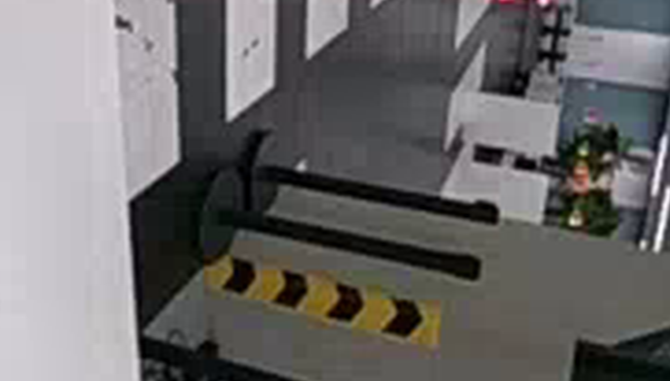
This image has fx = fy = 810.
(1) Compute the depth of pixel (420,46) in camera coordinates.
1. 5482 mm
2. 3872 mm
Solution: 1
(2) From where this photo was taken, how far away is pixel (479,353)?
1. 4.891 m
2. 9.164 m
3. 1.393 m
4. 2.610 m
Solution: 4
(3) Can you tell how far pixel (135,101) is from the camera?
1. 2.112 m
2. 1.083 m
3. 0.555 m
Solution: 1
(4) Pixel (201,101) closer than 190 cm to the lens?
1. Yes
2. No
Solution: 2
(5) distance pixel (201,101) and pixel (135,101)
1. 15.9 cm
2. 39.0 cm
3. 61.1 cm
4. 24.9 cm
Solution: 2
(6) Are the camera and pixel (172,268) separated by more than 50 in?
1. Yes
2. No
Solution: 1
